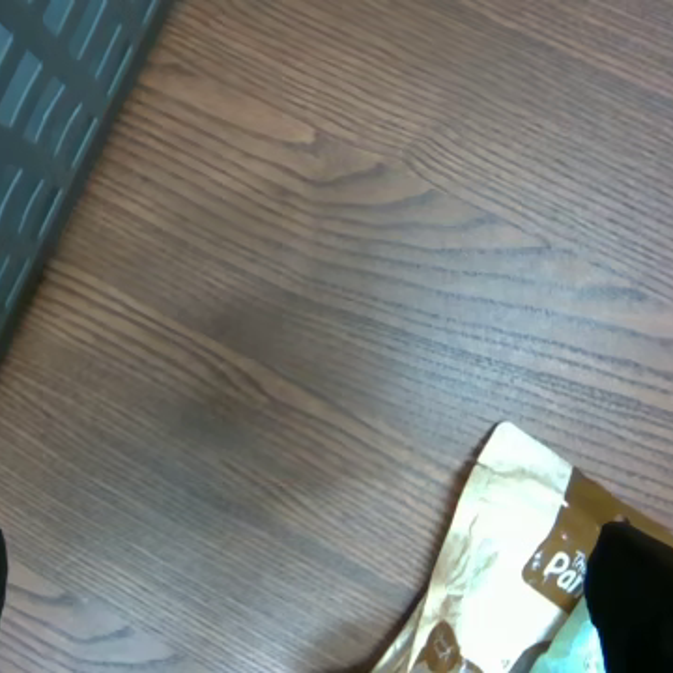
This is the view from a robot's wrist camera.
Distance from the claw tips to the snack bag seen at <500, 601> is estimated at 246 mm.
